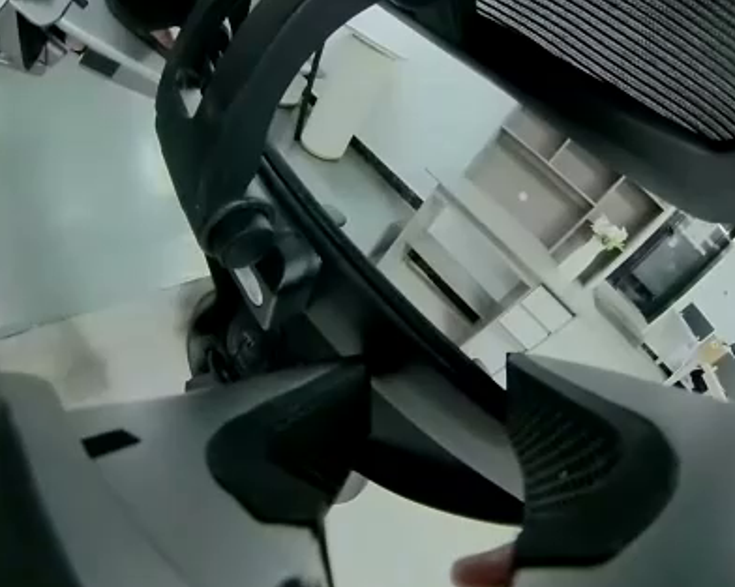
[request] Let me know the depth of pixel (443, 195). Roughly is fine.
[reply] 1132 millimetres.
[request] hey which is further back, pixel (582, 312) or pixel (327, 81)
[reply] Pixel (327, 81).
[request] Based on this photo, what's the distance between pixel (381, 60) and pixel (327, 81)? Roughly is fine.
[reply] 327 millimetres.
[request] From this vantage point, how far off is pixel (381, 60)? Roughly is fine.
[reply] 1179 millimetres.
[request] Which has more distance from the camera: pixel (492, 338) or pixel (690, 302)?
[reply] Pixel (690, 302).
[request] What's the range from the camera to pixel (563, 242)? Roughly is fine.
[reply] 1151 millimetres.
